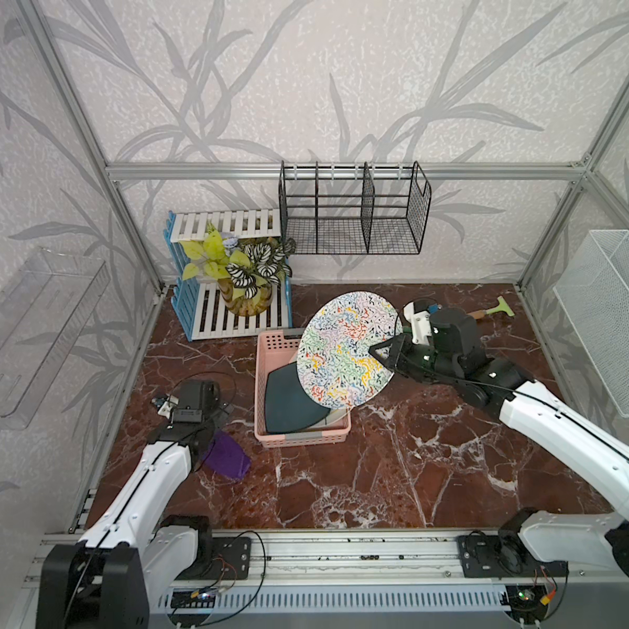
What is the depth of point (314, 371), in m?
0.83
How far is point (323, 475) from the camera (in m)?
0.85
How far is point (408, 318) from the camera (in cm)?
72.6
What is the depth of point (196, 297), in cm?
116.8
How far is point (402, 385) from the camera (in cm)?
100.5
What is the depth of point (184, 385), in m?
0.67
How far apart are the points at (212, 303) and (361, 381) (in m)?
0.60
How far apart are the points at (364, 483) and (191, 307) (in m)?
0.68
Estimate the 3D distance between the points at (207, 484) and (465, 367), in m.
0.61
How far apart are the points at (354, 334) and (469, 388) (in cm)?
29.5
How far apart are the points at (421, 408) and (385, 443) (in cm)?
13.6
